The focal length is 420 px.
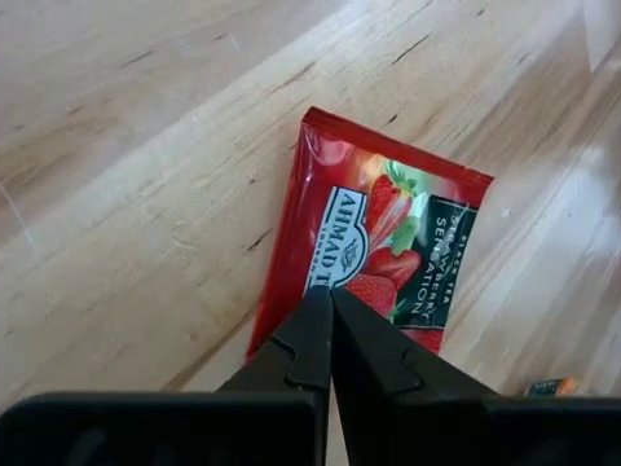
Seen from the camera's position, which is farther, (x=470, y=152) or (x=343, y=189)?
(x=470, y=152)

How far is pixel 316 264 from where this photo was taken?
10.1 cm

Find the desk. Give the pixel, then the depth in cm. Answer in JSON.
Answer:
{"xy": [74, 154], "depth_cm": 6.9}

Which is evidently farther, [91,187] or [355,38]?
[355,38]

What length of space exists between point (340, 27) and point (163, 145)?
5.2cm

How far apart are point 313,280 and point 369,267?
0.02m

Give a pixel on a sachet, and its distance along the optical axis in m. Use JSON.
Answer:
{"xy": [378, 253], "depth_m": 0.111}

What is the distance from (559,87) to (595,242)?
0.09 meters

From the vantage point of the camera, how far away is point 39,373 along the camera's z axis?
0.07m

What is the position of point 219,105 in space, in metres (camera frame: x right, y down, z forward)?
(-0.018, -0.025, 0.083)

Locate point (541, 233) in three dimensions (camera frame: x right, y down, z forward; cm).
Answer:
(9.6, 0.0, 17.7)

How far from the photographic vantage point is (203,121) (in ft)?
0.27

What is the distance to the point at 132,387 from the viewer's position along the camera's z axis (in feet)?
0.26

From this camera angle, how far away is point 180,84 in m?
0.08

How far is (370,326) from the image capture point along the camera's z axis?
8.2 centimetres

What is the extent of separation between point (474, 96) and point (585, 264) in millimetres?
127

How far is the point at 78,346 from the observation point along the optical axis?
2.86 inches

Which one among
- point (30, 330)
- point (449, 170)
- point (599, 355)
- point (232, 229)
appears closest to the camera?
point (30, 330)

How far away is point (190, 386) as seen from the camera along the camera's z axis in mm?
87
